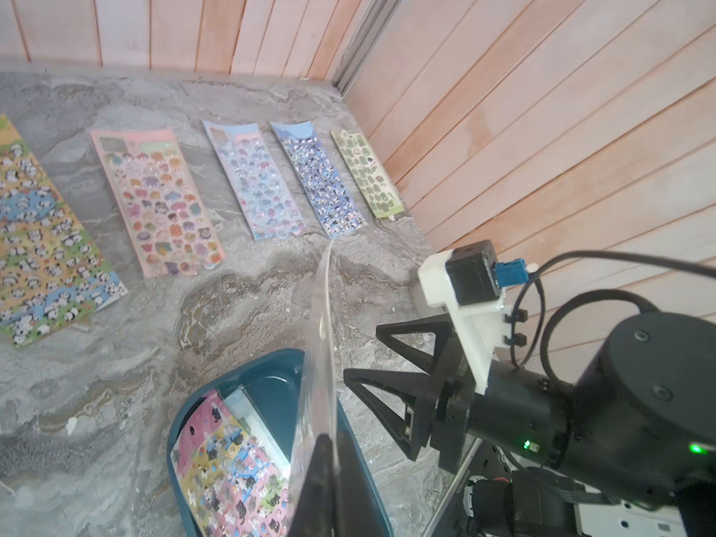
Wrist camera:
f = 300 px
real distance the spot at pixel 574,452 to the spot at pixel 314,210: 0.41 m
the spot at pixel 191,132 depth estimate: 0.42 m
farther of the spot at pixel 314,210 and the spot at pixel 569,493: the spot at pixel 314,210
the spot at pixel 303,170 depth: 0.51 m
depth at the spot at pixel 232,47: 0.50 m
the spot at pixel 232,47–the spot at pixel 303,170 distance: 0.22 m
